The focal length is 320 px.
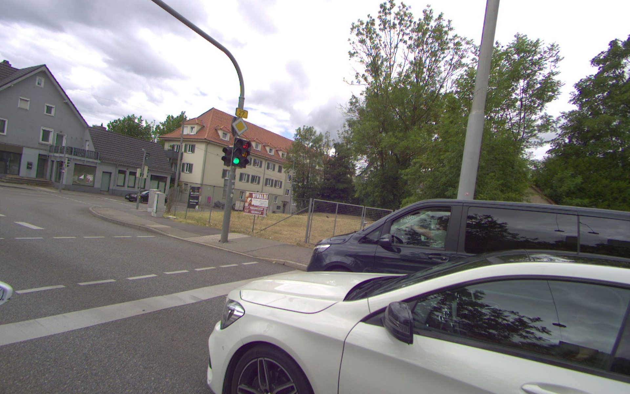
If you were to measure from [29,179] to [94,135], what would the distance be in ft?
25.0

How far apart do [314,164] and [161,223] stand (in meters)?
30.6

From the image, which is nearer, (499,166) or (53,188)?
(499,166)

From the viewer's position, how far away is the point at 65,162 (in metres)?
33.2

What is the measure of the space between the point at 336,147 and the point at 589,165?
23.9 m

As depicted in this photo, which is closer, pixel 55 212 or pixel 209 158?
pixel 55 212

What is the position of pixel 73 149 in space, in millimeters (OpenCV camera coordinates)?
(-24738, -5506, 32995)

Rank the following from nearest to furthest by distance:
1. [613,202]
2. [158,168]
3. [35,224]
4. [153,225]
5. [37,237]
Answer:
[37,237]
[35,224]
[153,225]
[613,202]
[158,168]

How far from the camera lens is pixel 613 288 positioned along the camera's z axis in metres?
1.40

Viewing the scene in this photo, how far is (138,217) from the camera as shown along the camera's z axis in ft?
48.2

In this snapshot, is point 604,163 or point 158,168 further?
point 158,168

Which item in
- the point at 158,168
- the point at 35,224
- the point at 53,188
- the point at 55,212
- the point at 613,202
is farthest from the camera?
the point at 158,168

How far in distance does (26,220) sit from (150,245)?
528 cm

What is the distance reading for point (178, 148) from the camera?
50.3m

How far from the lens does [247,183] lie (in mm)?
55764

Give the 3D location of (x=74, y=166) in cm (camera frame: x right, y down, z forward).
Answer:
(-2506, -389, 3352)

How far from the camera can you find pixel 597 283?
1.42 meters

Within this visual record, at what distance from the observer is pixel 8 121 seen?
31835 mm

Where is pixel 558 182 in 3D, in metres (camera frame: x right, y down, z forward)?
(14.81, -1.35, 19.79)

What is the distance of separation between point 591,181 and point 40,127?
4812 centimetres

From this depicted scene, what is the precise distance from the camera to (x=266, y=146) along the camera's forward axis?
6050cm

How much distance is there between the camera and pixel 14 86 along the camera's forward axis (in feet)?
105

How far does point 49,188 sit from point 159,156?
1335cm
